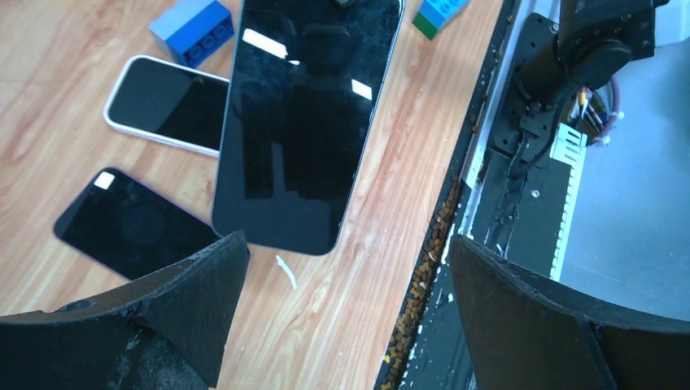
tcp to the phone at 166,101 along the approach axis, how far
18.6 cm

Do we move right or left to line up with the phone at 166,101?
left

